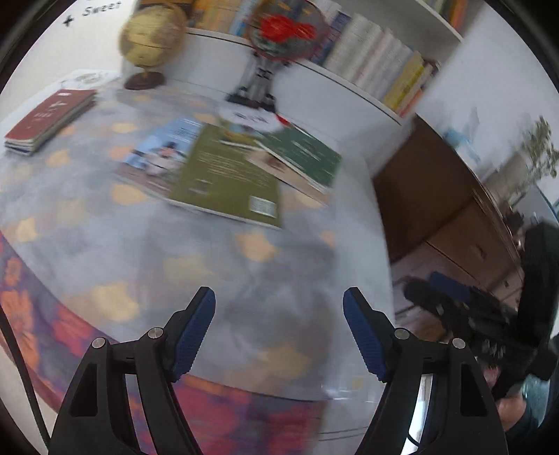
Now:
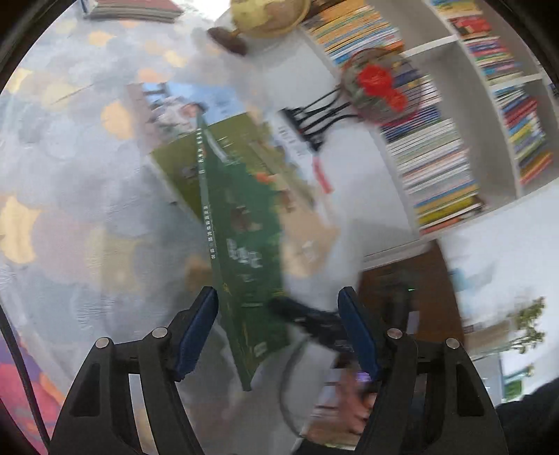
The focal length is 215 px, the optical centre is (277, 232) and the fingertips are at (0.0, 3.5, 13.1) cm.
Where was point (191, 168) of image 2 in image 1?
[199, 186]
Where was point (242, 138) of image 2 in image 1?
[214, 142]
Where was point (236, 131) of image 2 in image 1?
[207, 140]
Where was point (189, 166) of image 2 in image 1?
[197, 186]
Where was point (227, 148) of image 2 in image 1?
[212, 157]
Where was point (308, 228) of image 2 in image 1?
[305, 169]
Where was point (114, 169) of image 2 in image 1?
[152, 222]
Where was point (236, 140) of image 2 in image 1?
[212, 146]
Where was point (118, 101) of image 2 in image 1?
[116, 183]
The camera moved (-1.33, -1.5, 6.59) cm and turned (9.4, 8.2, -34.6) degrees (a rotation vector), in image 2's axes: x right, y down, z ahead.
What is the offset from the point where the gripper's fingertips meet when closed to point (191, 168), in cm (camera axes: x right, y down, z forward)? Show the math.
In image 1: (199, 186)
Lens distortion: small
Without the rotation = (199, 186) rotated by (-9.4, -8.2, 34.6) degrees = (199, 173)
Disparity in x = 199 - 191 = 8 px, too small to triangulate
Depth by eye ≈ 20.0 cm
Right of the camera ≈ -8.8 cm
Down from the camera ≈ -6.5 cm
From the fingertips = (right, down, depth) - fingertips = (-8.8, -6.5, 20.0) - (0.0, 3.5, 13.1) = (-8.8, -10.0, 6.9) cm
If I closed now, would that point be between the fingertips? no
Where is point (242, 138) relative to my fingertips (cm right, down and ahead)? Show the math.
In image 1: (214, 142)
Lens distortion: too large to triangulate
Depth by eye ≈ 28.0 cm
Right of the camera ≈ -4.9 cm
Down from the camera ≈ -13.1 cm
From the fingertips = (right, down, depth) - fingertips = (-4.9, -13.1, 28.0) - (0.0, 3.5, 13.1) = (-4.9, -16.6, 14.9) cm
If I closed now, would that point be between the fingertips? no
